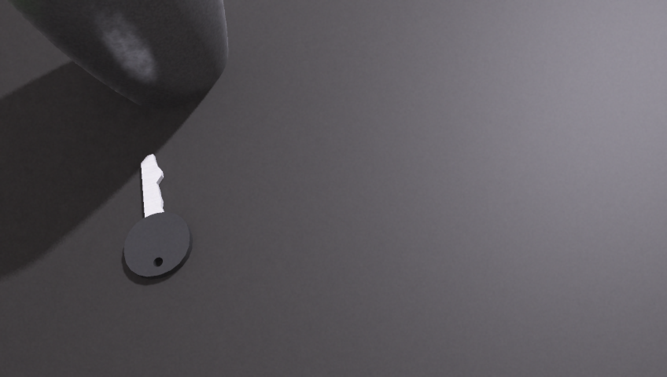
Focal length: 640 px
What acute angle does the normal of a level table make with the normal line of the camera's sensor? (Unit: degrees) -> 30
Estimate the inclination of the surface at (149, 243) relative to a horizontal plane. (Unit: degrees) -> 0
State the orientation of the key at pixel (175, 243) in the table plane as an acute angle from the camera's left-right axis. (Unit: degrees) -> 69
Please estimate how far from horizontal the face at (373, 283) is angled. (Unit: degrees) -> 0
